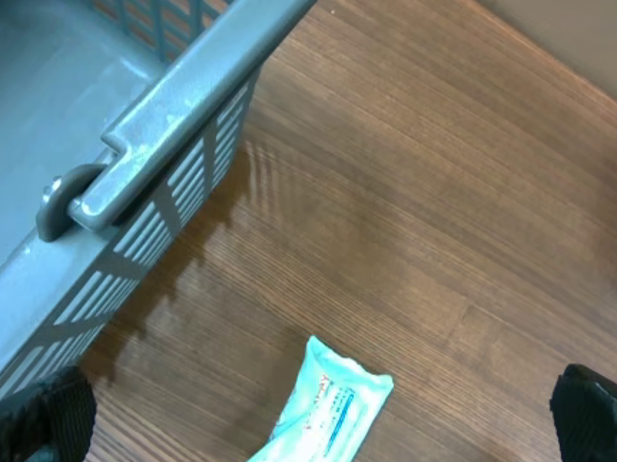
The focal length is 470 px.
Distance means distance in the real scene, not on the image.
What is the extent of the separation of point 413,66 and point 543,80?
0.144 meters

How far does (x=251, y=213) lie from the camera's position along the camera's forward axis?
40.1 centimetres

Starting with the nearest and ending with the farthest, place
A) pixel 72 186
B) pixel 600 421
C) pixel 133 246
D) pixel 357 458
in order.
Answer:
pixel 600 421 < pixel 72 186 < pixel 133 246 < pixel 357 458

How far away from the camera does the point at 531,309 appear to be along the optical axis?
422 millimetres

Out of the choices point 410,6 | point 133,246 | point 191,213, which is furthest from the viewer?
point 410,6

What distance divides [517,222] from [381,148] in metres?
0.149

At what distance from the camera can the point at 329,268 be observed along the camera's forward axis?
0.402 meters

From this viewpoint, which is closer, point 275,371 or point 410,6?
point 275,371

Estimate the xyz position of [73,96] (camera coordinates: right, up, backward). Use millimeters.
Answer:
(-184, 106, -369)

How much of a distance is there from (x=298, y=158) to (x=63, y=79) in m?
0.198

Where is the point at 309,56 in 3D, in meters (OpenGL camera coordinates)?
(0.002, 0.166, -0.439)

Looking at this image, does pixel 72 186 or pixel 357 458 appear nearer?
pixel 72 186

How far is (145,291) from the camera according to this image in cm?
37.6

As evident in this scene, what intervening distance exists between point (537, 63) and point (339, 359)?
14.48 inches

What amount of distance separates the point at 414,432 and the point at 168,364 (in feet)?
0.686

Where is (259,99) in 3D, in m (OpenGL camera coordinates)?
(-0.044, 0.120, -0.423)

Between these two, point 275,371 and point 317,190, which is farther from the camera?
point 317,190

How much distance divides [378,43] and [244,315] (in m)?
0.290

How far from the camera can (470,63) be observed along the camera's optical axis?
46.4cm

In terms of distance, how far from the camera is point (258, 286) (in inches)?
15.35

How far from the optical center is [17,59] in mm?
368

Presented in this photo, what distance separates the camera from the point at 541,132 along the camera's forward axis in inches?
18.13

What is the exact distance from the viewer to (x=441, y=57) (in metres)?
0.460
